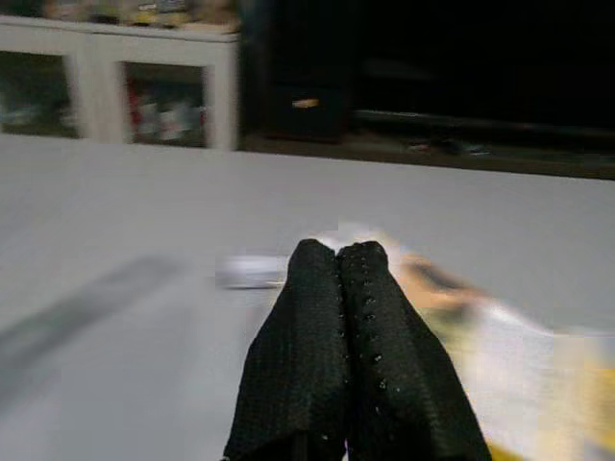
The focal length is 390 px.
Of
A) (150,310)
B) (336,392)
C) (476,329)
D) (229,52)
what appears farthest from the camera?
(229,52)

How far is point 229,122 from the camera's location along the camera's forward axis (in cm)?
108.4

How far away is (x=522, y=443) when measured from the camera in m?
0.18

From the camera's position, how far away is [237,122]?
1092 millimetres

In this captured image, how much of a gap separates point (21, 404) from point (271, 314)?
0.757ft

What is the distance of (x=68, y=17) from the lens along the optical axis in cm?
106.7

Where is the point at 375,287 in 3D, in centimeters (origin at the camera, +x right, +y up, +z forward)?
(1.3, -1.2, 7.5)

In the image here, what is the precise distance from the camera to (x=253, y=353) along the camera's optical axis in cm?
6.7

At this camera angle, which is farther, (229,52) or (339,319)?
(229,52)

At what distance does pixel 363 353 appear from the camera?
0.06 m

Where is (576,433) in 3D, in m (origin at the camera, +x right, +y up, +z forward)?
(0.125, -0.096, 0.183)

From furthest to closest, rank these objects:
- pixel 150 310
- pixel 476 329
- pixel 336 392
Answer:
pixel 150 310, pixel 476 329, pixel 336 392

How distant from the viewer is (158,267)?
350 mm

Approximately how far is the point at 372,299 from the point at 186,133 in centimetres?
116.3

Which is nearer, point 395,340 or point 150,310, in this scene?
point 395,340

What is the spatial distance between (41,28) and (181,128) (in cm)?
40.7

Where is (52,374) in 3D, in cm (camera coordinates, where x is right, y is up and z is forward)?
(-15.8, -9.0, 24.2)

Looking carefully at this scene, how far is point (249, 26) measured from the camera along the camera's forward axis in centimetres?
104.4

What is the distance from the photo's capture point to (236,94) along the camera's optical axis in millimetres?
1058

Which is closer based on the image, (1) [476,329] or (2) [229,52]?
(1) [476,329]

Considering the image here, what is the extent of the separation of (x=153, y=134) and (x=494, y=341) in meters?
1.13

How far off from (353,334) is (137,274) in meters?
0.31

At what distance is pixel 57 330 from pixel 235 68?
2.954ft
